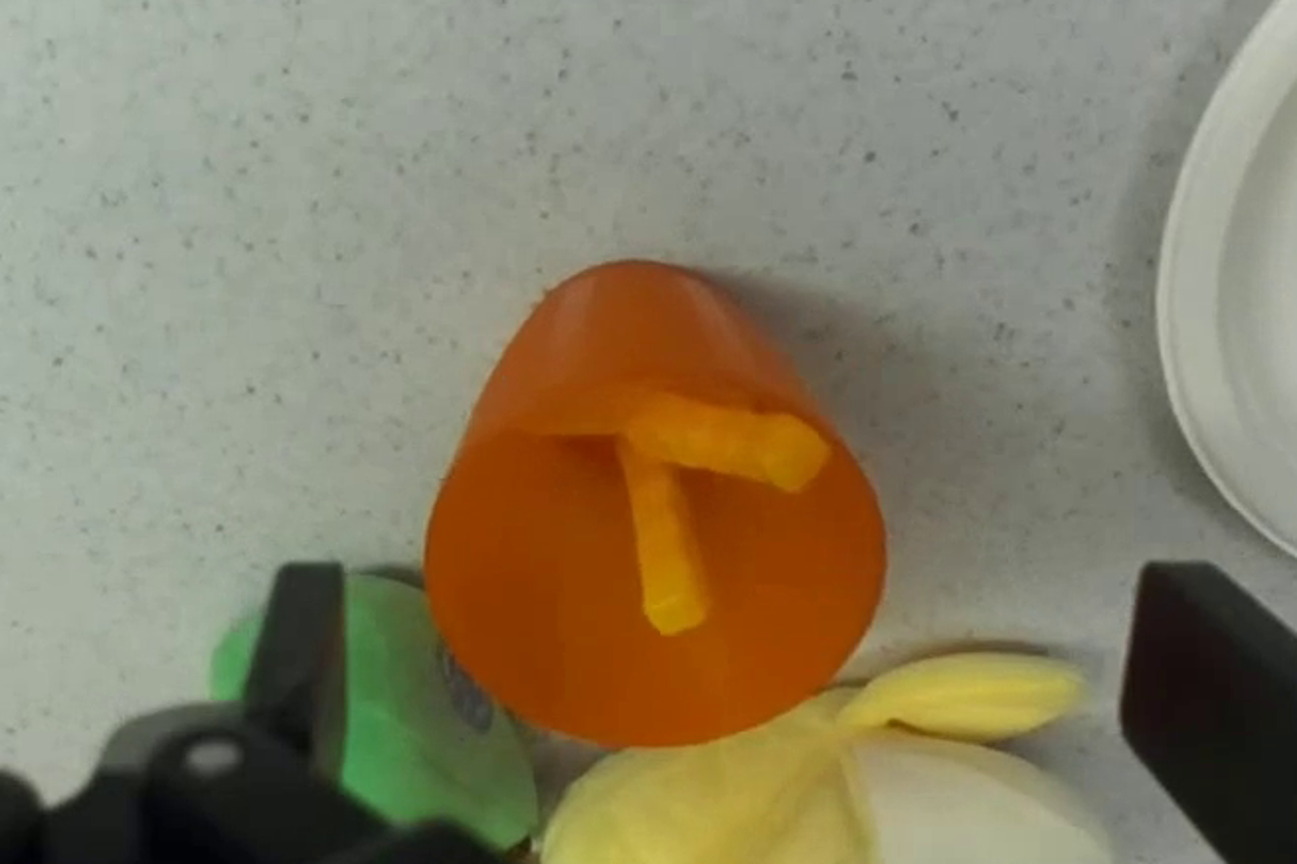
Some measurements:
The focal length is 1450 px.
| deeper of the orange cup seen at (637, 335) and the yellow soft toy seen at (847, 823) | the yellow soft toy |
